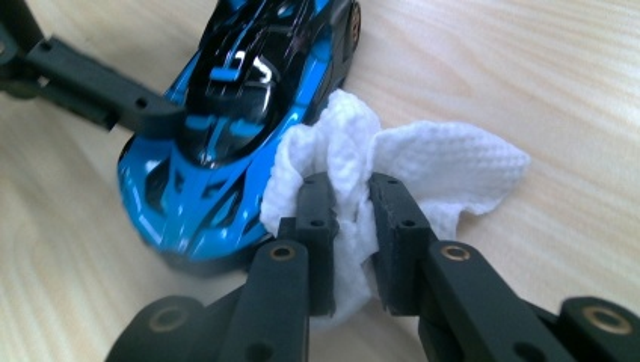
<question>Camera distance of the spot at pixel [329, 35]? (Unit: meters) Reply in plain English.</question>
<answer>The spot at pixel [329, 35] sits 0.130 meters from the camera.</answer>
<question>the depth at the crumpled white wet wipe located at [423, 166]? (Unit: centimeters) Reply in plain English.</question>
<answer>Seen from the camera, the crumpled white wet wipe located at [423, 166] lies at a depth of 8.9 centimeters.</answer>
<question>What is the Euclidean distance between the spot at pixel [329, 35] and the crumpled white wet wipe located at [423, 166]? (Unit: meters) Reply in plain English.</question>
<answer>Between the spot at pixel [329, 35] and the crumpled white wet wipe located at [423, 166], the distance is 0.072 meters.</answer>
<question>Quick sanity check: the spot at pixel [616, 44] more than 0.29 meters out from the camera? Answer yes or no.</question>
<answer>No</answer>
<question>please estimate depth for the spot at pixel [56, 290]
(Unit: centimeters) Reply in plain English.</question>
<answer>The spot at pixel [56, 290] is at a depth of 12.3 centimeters.</answer>
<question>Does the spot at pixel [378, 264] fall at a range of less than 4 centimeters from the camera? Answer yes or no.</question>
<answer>No</answer>
